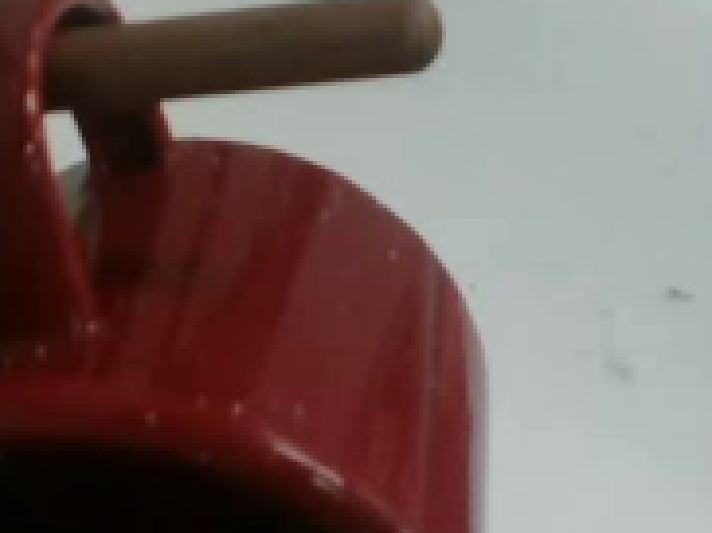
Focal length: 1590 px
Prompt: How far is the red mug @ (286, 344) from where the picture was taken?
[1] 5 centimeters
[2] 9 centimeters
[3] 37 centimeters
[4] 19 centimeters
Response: 4

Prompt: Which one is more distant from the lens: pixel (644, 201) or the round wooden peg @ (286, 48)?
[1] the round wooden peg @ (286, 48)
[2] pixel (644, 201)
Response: 2

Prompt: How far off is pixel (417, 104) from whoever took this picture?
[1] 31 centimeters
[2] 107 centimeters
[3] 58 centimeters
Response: 3

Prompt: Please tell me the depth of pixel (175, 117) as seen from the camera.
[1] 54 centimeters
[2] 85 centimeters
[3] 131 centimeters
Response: 1

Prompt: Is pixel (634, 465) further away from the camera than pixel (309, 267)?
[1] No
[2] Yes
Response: 2

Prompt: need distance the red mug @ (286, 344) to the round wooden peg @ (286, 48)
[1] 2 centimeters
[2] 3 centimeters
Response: 2

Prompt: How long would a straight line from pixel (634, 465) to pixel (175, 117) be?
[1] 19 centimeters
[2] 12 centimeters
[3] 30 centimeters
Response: 1

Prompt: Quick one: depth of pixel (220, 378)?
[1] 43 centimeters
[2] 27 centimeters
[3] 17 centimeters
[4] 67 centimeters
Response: 3

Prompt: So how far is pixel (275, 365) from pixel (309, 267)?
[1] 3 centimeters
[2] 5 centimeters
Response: 1

